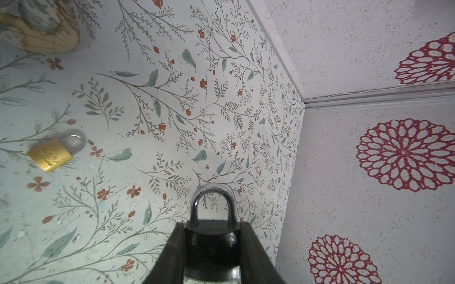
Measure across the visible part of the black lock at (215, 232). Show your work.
Real span ≈ 2.9 cm
Endpoints: (184, 232), (240, 232)
Apparent span = 240 - 184 = 56 px
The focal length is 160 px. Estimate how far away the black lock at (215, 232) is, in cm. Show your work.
Distance = focal length · real span / apparent span = 160 · 2.9 / 56 = 8.3 cm
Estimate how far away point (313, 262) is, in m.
0.522
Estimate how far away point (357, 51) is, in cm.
44.5
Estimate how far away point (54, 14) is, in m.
0.138
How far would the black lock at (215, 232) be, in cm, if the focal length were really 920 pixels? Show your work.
Distance = focal length · real span / apparent span = 920 · 2.9 / 56 = 47.6 cm
